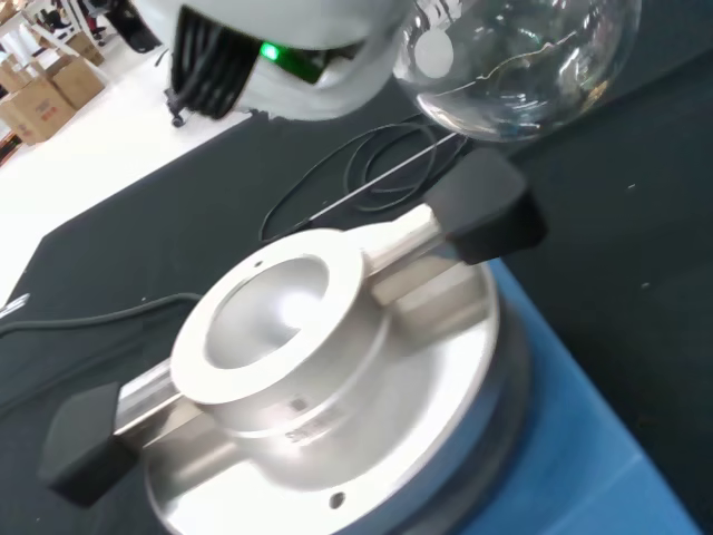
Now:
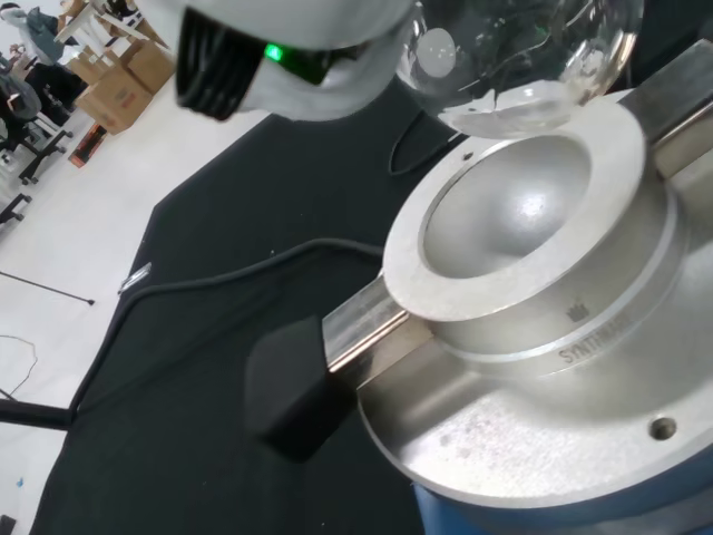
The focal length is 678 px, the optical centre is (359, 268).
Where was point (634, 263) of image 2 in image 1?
[345, 369]
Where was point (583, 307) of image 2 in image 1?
[301, 401]
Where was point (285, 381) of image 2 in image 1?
[78, 439]
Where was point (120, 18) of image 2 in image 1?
[52, 30]
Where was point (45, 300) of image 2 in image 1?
out of view
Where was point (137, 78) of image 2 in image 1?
[61, 92]
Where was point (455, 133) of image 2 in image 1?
[320, 210]
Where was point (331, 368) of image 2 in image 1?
[115, 431]
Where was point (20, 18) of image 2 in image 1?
out of view
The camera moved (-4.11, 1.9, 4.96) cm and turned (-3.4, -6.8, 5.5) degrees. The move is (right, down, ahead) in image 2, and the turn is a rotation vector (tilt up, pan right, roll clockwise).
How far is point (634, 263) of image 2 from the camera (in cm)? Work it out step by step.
Match in image 1: (345, 369)
Lens distortion: small
Corrected for the turn = (345, 369) rotated by (3.4, 6.8, -5.5) degrees = (433, 326)
Shift in x = 433 - 634 = -201 px
Pixels from centre = 433 - 359 = 74 px
Depth = (focal length * move right - pixels from centre * move ahead) / shift = (678 * (-4.11) - 74 * 4.96) / (-201) = (-2786.58 - 367.04) / (-201) = -3153.62 / (-201) = 15.7 cm
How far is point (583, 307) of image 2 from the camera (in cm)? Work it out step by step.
Match in image 1: (301, 401)
Lens distortion: small
Corrected for the turn = (301, 401) rotated by (3.4, 6.8, -5.5) degrees = (393, 360)
Shift in x = 393 - 583 = -190 px
Pixels from centre = 393 - 359 = 34 px
Depth = (focal length * move right - pixels from centre * move ahead) / shift = (678 * (-4.11) - 34 * 4.96) / (-190) = (-2786.58 - 168.64) / (-190) = -2955.22 / (-190) = 15.6 cm
